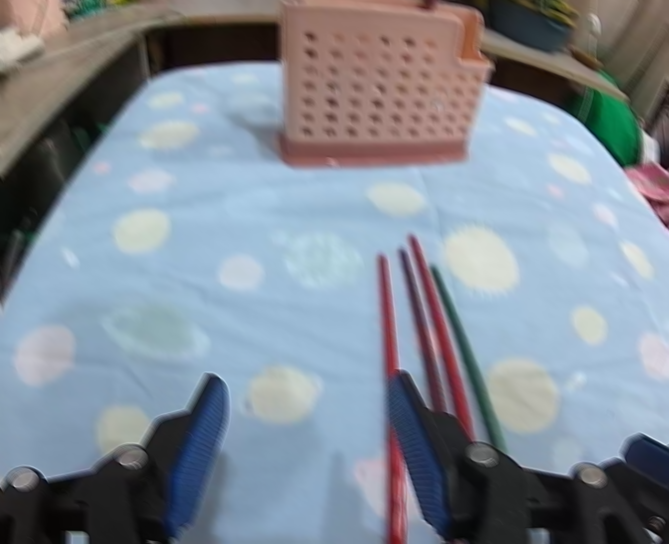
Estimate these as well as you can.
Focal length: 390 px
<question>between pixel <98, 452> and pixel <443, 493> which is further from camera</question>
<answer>pixel <98, 452></answer>
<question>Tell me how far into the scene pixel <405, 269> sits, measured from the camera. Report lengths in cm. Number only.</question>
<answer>27</answer>
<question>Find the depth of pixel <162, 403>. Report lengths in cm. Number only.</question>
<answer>19</answer>
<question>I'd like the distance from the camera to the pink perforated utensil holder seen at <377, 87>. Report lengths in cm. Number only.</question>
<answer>29</answer>
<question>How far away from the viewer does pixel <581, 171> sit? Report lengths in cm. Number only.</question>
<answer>40</answer>
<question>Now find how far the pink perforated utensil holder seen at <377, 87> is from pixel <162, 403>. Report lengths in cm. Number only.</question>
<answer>28</answer>
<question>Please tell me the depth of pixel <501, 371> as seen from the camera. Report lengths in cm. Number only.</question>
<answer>22</answer>
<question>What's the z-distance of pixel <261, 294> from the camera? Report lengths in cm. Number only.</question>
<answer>24</answer>
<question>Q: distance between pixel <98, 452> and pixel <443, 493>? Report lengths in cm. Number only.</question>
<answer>18</answer>
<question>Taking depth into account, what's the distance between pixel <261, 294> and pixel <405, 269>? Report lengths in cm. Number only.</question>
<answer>10</answer>
